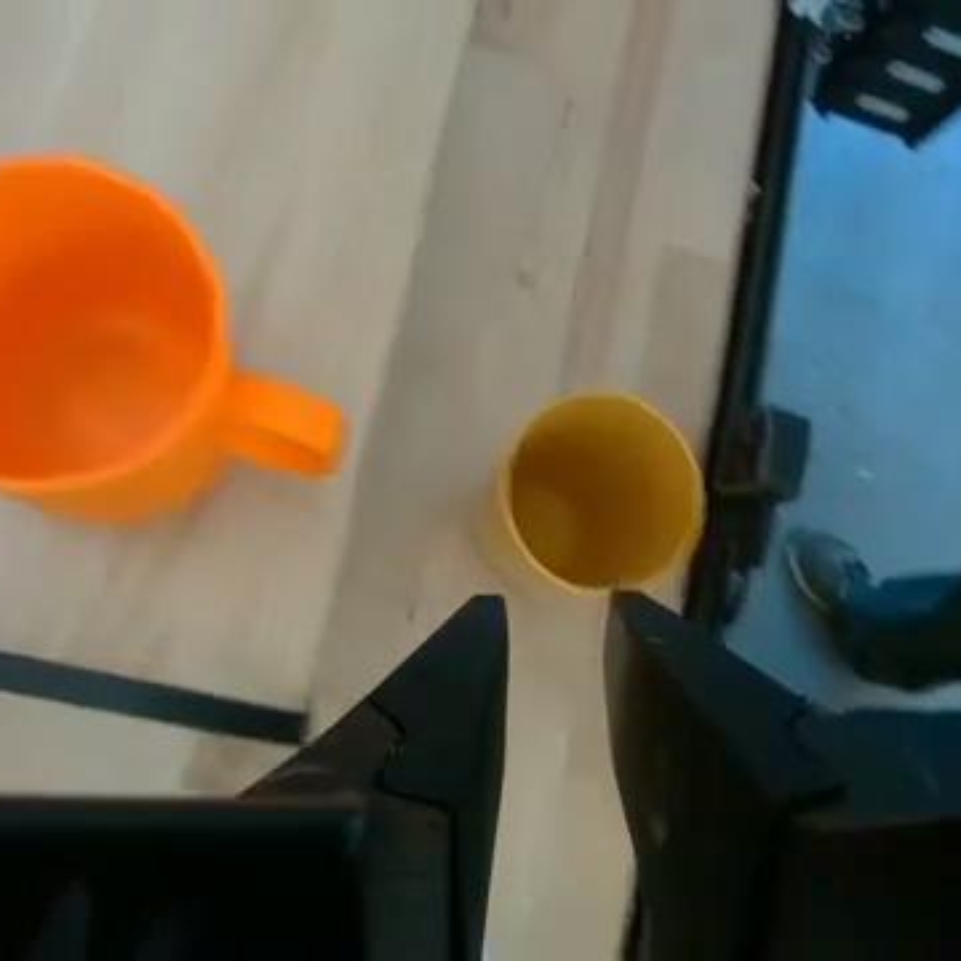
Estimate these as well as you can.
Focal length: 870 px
How far is it from the fingertips to the handle near (284, 417)? Answer in inches. Reply in plain English.

My estimate: 5.5 inches.

What's the remaining forward stroke to the small orange mug near (52, 377)? Answer in inches. Reply in plain English.

Approximately 6.9 inches.

Tell me the sideways distance I'd have to cover to line up with the small orange mug near (52, 377). Answer in inches. Reply in plain English.

Something like 5.8 inches left.

